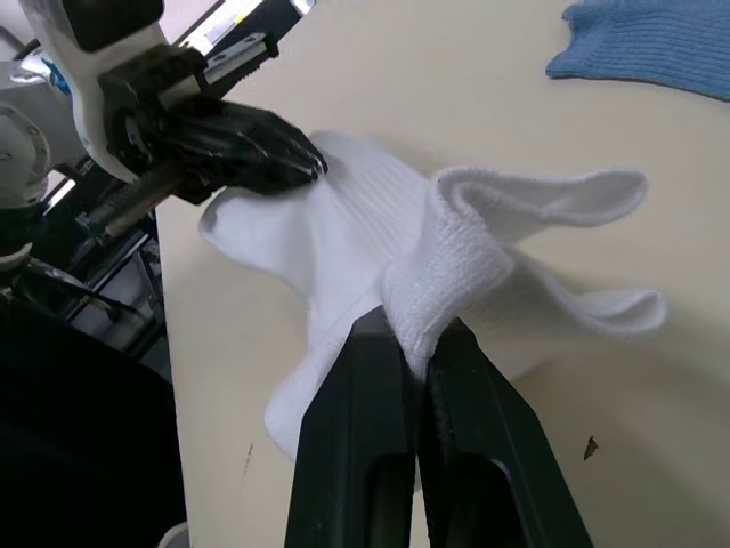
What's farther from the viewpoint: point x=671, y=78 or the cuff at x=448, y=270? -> That's point x=671, y=78.
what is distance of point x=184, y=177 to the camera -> Its depth is about 20.1 cm.
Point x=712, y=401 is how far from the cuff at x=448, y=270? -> About 10.8 cm, straight-line.
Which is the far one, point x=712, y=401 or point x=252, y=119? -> Looks like point x=252, y=119.
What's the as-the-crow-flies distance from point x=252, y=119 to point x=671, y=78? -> I get 18.1 cm.
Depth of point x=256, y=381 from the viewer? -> Close to 24.3 cm.
